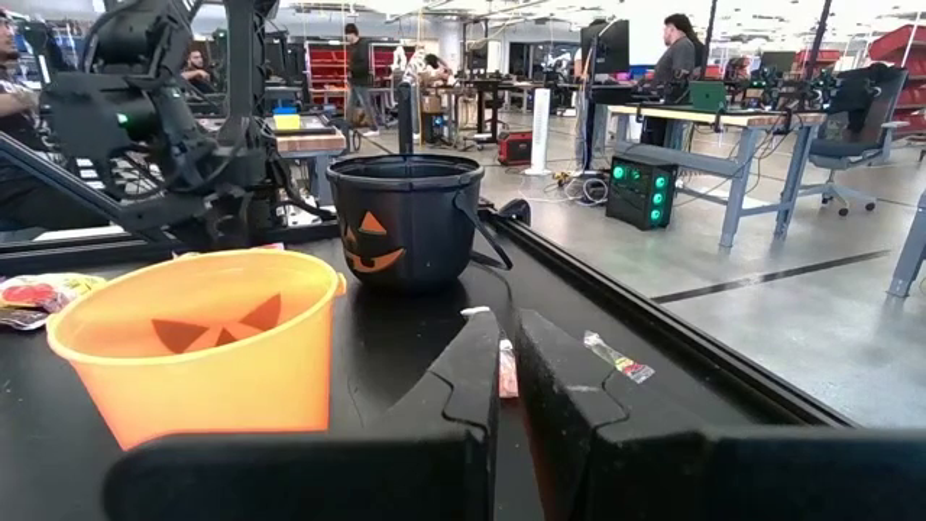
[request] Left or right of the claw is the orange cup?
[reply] Left.
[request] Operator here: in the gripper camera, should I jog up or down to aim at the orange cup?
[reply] Down.
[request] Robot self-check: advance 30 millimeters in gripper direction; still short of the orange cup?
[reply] Yes.
